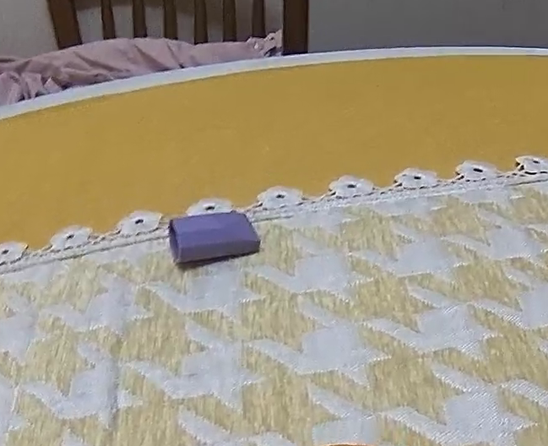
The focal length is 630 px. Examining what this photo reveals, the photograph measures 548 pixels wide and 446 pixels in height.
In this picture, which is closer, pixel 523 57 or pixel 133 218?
pixel 133 218

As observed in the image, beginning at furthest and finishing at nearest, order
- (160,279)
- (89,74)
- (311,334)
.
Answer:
(89,74) > (160,279) > (311,334)

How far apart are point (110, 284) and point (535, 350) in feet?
0.592

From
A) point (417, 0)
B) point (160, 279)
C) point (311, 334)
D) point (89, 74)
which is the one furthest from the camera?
point (417, 0)

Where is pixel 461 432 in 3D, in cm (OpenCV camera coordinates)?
(6.3, 6.9, 19.7)

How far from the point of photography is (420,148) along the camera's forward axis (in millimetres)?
351

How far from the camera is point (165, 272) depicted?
276mm

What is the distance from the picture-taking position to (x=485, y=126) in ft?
1.224

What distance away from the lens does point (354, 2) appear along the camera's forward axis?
3.727 ft

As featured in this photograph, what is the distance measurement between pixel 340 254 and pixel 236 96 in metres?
0.182

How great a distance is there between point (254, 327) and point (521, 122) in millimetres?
236

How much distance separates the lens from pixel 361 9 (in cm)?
114.7

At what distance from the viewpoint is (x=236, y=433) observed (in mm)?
204

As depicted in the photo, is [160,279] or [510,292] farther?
[160,279]

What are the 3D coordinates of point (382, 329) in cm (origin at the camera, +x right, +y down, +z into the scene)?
(4.2, 4.1, 23.9)

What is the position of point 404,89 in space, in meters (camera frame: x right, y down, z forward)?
(0.086, -0.093, 0.419)

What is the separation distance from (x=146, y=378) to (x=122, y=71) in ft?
2.440

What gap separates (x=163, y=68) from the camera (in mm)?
881

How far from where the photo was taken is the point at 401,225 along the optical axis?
293 mm

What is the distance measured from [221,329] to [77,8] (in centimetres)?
94.6

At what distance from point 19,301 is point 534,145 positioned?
0.957 ft

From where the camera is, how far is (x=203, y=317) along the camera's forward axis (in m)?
0.252
